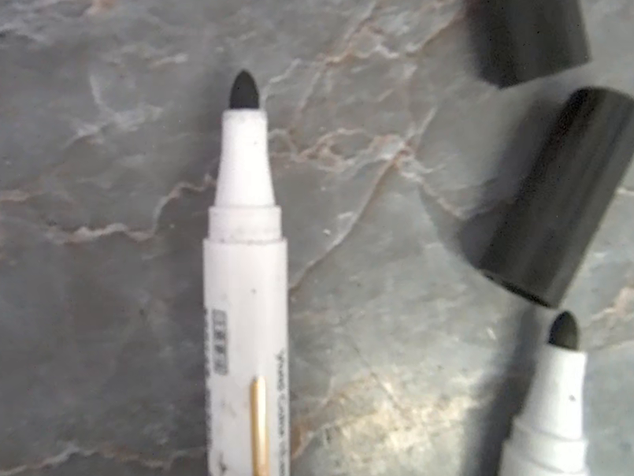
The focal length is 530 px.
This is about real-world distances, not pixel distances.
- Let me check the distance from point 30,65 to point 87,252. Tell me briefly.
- They're about 31mm apart.
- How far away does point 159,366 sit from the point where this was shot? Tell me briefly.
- 92mm or so.
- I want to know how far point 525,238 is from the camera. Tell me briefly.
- It's 95mm away.
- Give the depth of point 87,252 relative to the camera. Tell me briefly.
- Its depth is about 87mm.
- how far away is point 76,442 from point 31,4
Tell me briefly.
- It's about 71mm.
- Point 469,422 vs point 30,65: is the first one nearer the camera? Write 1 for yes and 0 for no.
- 0
